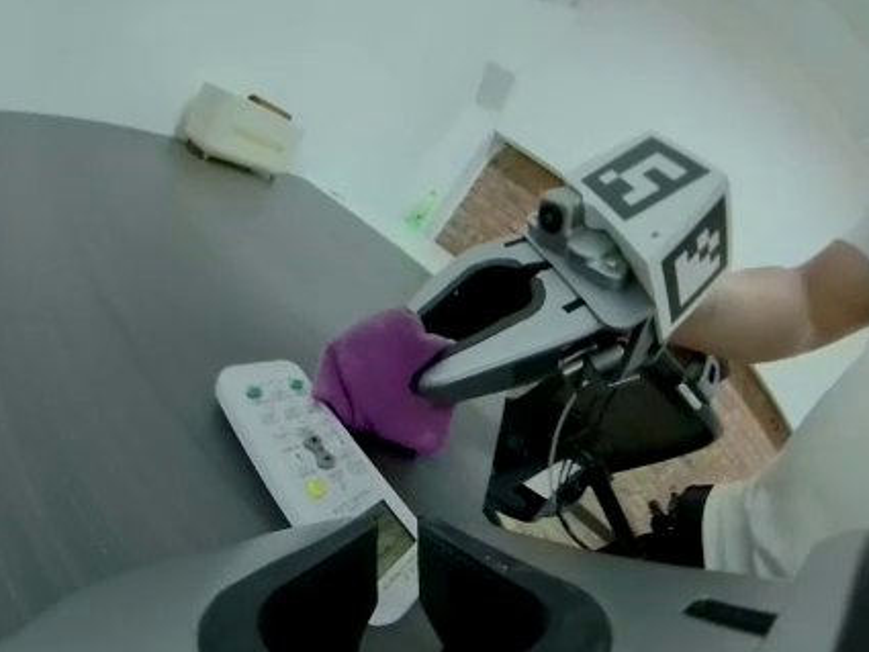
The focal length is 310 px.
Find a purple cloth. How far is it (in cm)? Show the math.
Location: (387, 381)
Edges: (370, 433), (416, 315)
Size in pixels = √((416 − 370)² + (433 − 315)²) = 127 px
Actual size ≈ 7.0 cm
Depth = focal length × actual size / size in pixels = 310 × 7.0 / 127 = 17.1 cm
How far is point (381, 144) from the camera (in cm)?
97.6
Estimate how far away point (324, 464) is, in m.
0.13
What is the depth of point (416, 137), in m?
1.09
